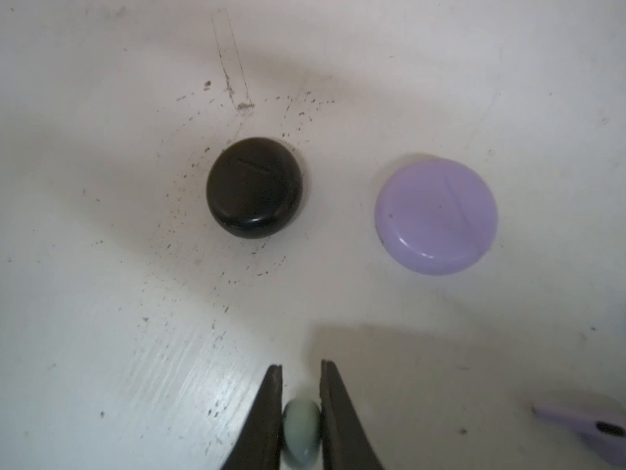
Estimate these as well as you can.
**Question:** Which one is more distant from the lens: the mint earbud located at column 302, row 427 or the black case located at column 255, row 187? Return JSON.
**Answer:** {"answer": "black case"}

**Question:** In terms of distance to the camera, which is greater: the spot at pixel column 91, row 234 or the lavender case located at column 437, row 216? Return JSON.
**Answer:** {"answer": "spot at pixel column 91, row 234"}

**Question:** how far between the mint earbud located at column 302, row 427 and the black case located at column 255, row 187
(in centimetres) Return JSON.
**Answer:** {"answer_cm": 9.0}

**Question:** Give me the direct distance from the lavender case located at column 437, row 216 to the spot at pixel column 152, row 40. (in centimetres) Return JSON.
**Answer:** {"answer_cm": 22.0}

**Question:** Check if the spot at pixel column 548, row 409 is closer to camera than the spot at pixel column 414, row 33. Return JSON.
**Answer:** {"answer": true}

**Question:** Give me the range from the camera to the spot at pixel column 393, row 365. (in centimetres) Return JSON.
**Answer:** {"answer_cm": 11.8}

